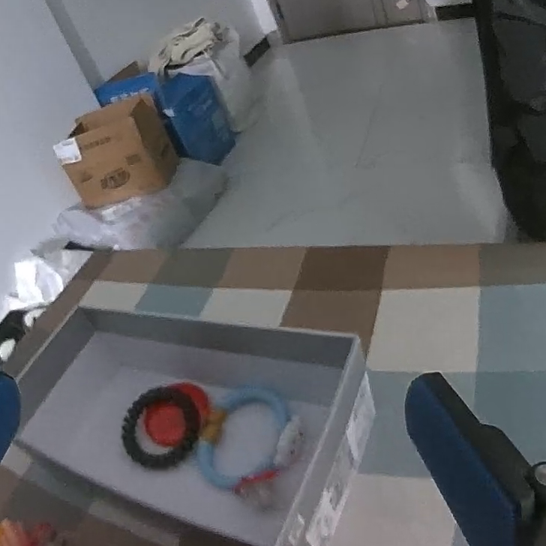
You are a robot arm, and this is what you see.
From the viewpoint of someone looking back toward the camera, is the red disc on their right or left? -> right
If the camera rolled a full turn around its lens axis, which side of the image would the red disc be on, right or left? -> left
